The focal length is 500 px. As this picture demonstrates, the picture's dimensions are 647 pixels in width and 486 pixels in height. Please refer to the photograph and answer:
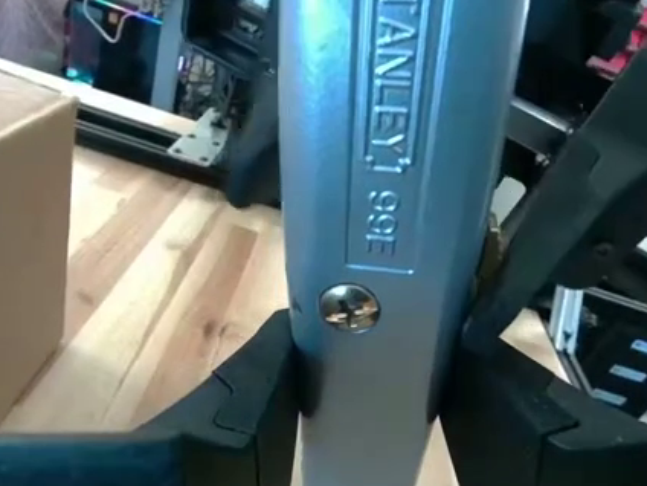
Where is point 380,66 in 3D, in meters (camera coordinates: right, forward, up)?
(0.007, 0.062, 0.022)

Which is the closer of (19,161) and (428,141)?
(428,141)

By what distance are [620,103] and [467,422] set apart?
0.077 meters

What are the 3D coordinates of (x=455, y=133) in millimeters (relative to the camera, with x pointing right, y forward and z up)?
(18, 66, 14)

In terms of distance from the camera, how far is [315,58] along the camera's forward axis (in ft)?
0.208

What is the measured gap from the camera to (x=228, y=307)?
0.410 m

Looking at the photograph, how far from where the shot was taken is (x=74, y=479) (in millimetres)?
34

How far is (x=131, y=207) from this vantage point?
0.491 m

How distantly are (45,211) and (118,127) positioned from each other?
0.367 m

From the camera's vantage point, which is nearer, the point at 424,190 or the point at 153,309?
the point at 424,190

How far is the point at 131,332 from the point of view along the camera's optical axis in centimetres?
35.4

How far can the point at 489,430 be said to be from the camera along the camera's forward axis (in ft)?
0.244

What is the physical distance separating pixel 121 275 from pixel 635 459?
406mm

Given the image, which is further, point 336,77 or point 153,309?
point 153,309

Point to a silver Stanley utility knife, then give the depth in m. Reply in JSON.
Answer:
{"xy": [391, 199], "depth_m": 0.071}

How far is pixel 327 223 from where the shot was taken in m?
0.073

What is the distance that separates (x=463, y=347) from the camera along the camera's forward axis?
0.284 ft
